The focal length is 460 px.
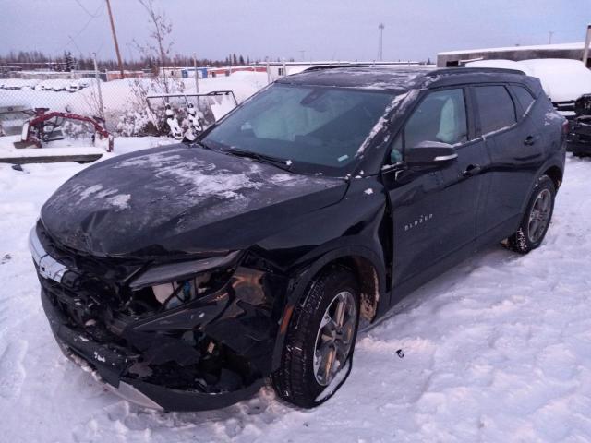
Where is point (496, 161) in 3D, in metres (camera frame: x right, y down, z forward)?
(1.67, -0.50, 3.85)

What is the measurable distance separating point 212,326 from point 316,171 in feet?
3.95

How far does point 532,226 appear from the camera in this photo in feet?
15.6

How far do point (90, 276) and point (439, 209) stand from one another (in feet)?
7.48

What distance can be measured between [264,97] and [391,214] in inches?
66.7

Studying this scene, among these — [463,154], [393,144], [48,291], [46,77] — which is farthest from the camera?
[46,77]

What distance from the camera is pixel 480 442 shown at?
94.0 inches

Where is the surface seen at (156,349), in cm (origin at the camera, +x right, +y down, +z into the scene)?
(-62, 57, 208)

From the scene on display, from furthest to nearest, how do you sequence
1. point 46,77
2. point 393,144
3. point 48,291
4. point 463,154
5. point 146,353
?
point 46,77 → point 463,154 → point 393,144 → point 48,291 → point 146,353

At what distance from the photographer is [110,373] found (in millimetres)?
2143

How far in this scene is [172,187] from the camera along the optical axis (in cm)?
261

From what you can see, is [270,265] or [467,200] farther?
[467,200]

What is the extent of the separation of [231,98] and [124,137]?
2787mm

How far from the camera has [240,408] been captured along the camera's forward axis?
2613 mm

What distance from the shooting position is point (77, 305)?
222 centimetres

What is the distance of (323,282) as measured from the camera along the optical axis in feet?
8.16

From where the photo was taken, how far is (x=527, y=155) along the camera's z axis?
4.28 metres

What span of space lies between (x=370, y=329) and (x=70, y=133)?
10.2 m

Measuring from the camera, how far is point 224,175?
2.80 meters

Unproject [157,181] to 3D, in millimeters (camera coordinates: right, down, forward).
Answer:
(-812, -236, 2729)

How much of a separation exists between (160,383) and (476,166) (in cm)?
275

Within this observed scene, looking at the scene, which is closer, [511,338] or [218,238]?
[218,238]

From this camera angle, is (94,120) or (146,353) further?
(94,120)
